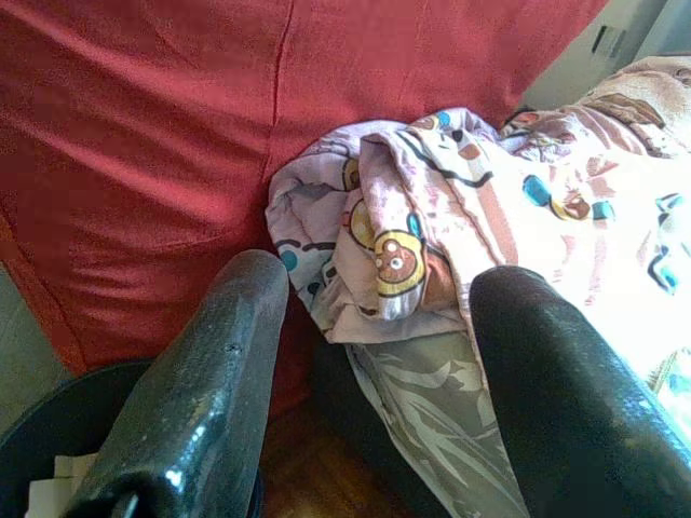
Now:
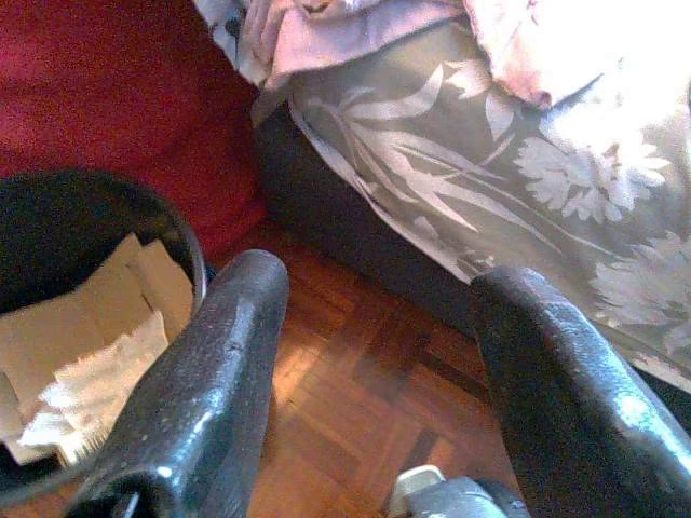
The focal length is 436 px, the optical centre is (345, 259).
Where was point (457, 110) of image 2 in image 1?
[457, 396]
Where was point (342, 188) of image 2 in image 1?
[369, 409]
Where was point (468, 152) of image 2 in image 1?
[464, 426]
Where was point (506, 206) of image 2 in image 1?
[492, 476]
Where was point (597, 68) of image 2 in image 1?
hidden
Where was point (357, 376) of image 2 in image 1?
out of view
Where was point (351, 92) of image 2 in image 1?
[386, 355]
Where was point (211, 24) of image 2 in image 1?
[296, 284]
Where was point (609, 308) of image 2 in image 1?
out of view
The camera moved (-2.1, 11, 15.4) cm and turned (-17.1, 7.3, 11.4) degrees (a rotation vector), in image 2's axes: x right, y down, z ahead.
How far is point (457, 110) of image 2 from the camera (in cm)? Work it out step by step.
In image 1: (457, 396)
Lens distortion: small
Corrected for the turn = (457, 396) rotated by (17.1, -7.3, -11.4) degrees = (407, 243)
Disparity in y = 243 - 110 = 133 px
Pixels from centre = 243 - 259 = -16 px
Depth = (focal length * move down - pixels from centre * move ahead) / disparity = (436 * 11 - (-16) * 15.4) / 133 = (4796 - (-246.4)) / 133 = 5042.4 / 133 = 37.9 cm
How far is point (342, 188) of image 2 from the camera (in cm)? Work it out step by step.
In image 1: (369, 409)
Lens distortion: small
Corrected for the turn = (369, 409) rotated by (17.1, -7.3, -11.4) degrees = (329, 272)
Disparity in y = 272 - 188 = 84 px
Pixels from centre = 272 - 259 = 13 px
Depth = (focal length * move down - pixels from centre * move ahead) / disparity = (436 * 11 - 13 * 15.4) / 84 = (4796 - 200.2) / 84 = 4595.8 / 84 = 54.7 cm
